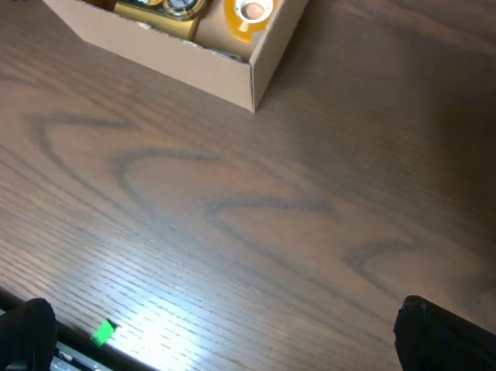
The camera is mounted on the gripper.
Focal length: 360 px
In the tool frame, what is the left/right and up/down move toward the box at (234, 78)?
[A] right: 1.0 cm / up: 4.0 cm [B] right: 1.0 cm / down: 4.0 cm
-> [A] right: 1.0 cm / up: 4.0 cm
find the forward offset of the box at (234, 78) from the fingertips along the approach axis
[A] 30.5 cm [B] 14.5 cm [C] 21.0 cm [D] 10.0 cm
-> [C] 21.0 cm
